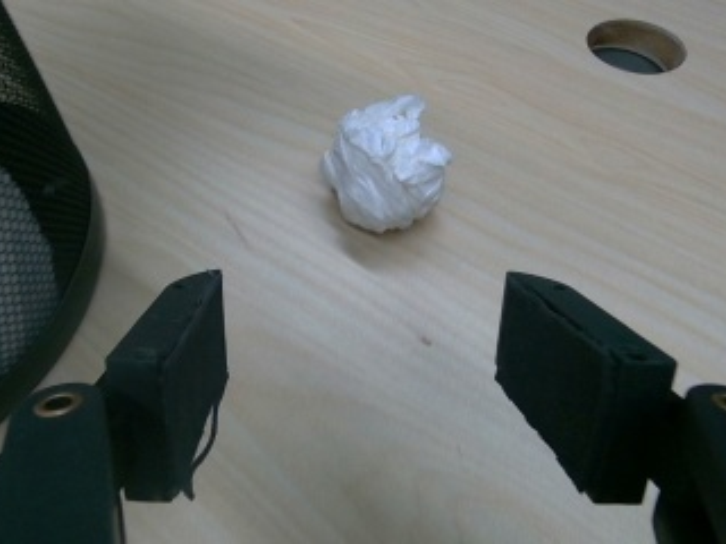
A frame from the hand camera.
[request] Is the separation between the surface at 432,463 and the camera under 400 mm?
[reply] Yes.
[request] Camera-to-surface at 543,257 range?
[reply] 203 mm.
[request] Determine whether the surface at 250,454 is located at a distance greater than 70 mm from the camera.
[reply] Yes.
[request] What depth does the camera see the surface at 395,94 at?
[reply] 254 mm.
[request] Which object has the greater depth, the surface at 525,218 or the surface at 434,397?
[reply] The surface at 525,218.
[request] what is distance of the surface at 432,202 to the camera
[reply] 189 mm.
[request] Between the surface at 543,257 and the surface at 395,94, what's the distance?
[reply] 113 mm.
